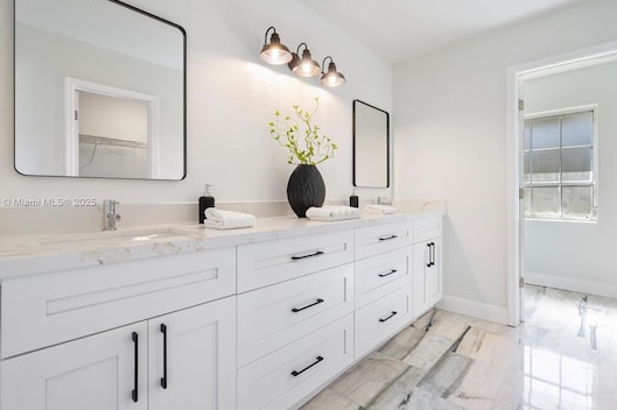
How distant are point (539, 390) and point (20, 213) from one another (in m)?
2.48

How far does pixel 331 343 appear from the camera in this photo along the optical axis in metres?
1.55

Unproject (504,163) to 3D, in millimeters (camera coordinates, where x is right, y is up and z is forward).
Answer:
(1561, 330, 2373)

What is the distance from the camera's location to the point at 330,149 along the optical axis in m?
2.39

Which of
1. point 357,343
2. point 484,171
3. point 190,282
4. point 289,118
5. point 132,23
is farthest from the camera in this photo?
point 484,171

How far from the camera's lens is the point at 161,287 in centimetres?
98

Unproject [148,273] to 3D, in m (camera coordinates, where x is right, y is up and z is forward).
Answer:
(-0.48, -0.21, 0.95)

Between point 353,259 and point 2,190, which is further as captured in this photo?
point 353,259

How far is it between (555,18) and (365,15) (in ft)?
4.49

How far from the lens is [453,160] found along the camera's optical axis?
2.64 metres

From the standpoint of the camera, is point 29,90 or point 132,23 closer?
point 29,90

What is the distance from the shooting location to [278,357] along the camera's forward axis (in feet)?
4.26

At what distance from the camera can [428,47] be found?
8.73 feet

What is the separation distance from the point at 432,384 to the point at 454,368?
0.80 ft

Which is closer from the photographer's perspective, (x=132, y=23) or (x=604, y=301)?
(x=132, y=23)

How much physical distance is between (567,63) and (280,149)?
2130 mm

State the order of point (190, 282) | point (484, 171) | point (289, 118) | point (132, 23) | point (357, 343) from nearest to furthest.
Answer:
point (190, 282)
point (132, 23)
point (357, 343)
point (289, 118)
point (484, 171)

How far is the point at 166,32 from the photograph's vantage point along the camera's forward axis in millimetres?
1503

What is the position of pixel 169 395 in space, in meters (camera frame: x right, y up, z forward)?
(-0.44, -0.61, 1.00)

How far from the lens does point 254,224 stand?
1.46m

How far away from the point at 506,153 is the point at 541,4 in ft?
3.38

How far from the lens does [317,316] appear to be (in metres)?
1.46

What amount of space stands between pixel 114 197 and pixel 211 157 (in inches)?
19.7
